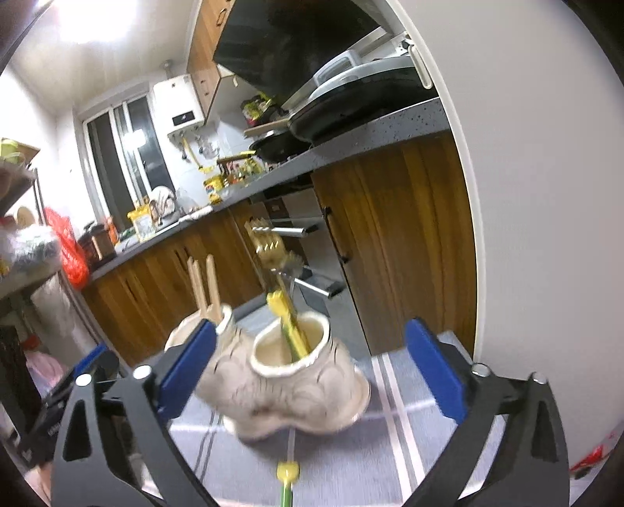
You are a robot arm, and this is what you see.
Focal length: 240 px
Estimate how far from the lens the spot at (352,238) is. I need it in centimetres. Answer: 55.4
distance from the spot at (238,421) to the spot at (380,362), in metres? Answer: 0.185
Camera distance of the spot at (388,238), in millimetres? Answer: 455
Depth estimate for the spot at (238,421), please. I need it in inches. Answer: 8.1
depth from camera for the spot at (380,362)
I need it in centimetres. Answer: 27.4
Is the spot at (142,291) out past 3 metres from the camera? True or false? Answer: False.
